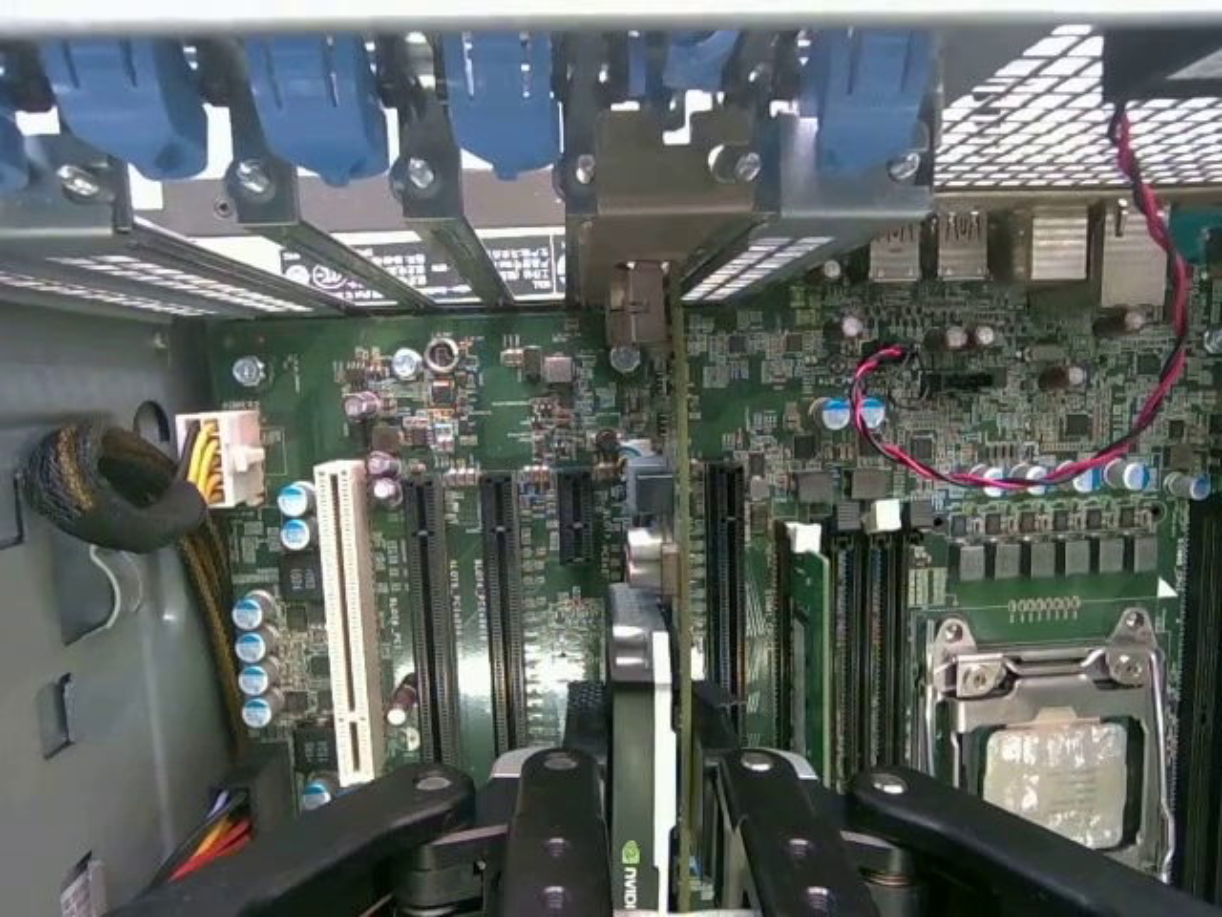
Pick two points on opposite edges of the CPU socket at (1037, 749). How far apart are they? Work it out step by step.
Real span ≈ 7.5 cm
Opposite edges: (915, 755), (1165, 743)
Span in the image = sqrt((1165 - 915)^2 + (755 - 743)^2) = 250 px
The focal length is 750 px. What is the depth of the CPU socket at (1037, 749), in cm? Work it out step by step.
Depth = focal length * real span / span in the image = 750 * 7.5 / 250 = 22.5 cm
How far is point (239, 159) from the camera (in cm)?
9.0
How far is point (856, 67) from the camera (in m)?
0.080
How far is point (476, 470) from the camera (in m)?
0.205
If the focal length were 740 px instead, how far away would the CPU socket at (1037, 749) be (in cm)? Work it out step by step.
Depth = focal length * real span / span in the image = 740 * 7.5 / 250 = 22.2 cm
